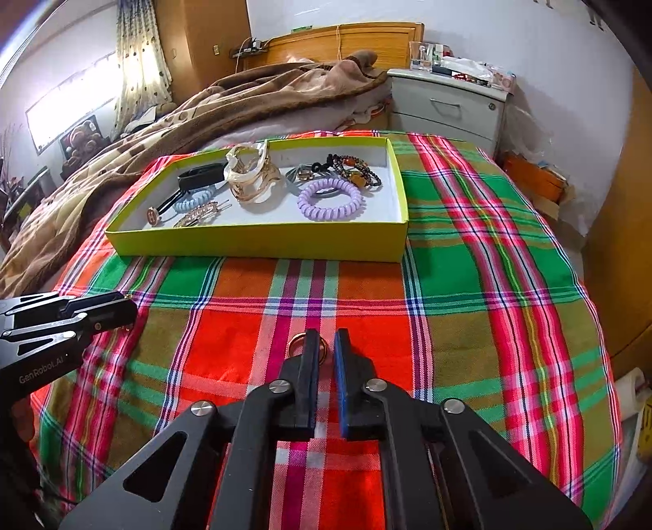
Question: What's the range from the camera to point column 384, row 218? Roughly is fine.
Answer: 19 centimetres

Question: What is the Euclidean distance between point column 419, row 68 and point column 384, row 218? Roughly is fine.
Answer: 80 centimetres

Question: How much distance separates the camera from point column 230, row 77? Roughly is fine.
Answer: 101 centimetres

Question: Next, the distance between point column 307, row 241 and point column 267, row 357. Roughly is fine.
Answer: 7 centimetres

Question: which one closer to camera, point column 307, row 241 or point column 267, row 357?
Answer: Point column 267, row 357

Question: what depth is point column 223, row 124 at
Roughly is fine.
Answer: 48 centimetres

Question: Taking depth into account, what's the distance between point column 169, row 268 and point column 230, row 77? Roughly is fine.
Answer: 143 centimetres

